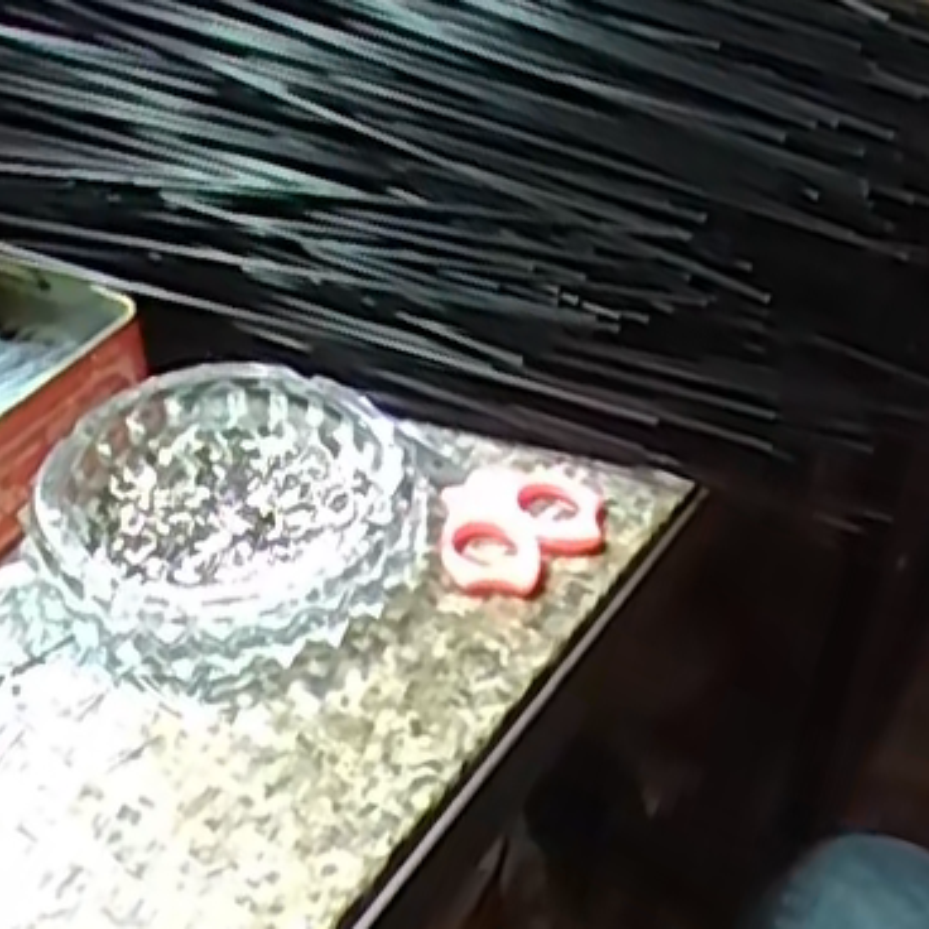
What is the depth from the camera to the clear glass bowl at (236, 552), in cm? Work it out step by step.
Edge pixels: (24, 531), (430, 531)
Actual size across the line of sight: about 13.1 cm
Apparent size = 430 - 24 = 406 px
Focal length: about 1400 px
Depth = focal length * actual size / apparent size = 1400 * 13.1 / 406 = 45.2 cm
